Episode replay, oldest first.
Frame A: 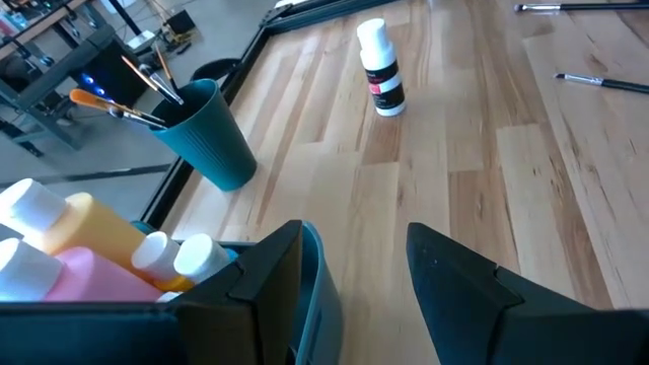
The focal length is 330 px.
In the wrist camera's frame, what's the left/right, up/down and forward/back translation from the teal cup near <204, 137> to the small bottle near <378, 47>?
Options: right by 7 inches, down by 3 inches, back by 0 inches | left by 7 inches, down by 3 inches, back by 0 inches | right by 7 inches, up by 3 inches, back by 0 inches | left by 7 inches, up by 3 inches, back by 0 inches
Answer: right by 7 inches, up by 3 inches, back by 0 inches
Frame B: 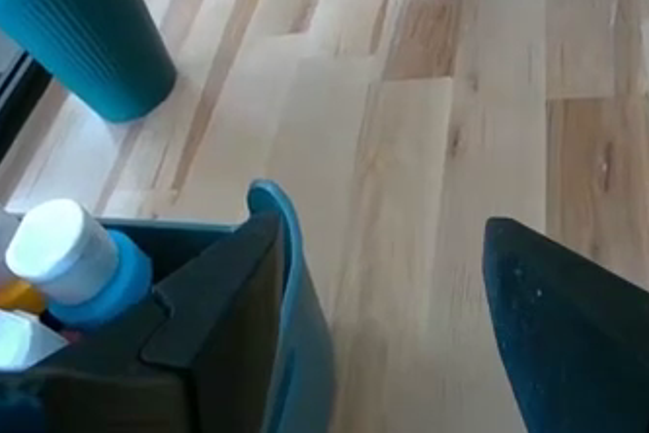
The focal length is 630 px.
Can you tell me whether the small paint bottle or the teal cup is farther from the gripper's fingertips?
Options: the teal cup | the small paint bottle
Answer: the teal cup
